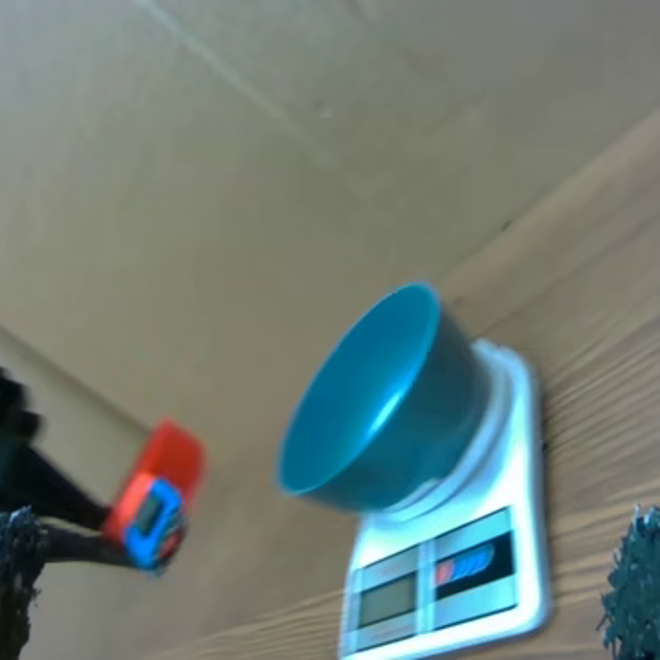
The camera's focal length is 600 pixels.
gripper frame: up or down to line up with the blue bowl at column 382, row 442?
Down

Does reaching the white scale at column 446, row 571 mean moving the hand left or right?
Right

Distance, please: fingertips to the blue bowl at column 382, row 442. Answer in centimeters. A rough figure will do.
Approx. 24 centimetres

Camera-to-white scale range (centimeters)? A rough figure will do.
Approx. 34 centimetres

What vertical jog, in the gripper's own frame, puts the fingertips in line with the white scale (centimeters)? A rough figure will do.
Down 20 centimetres

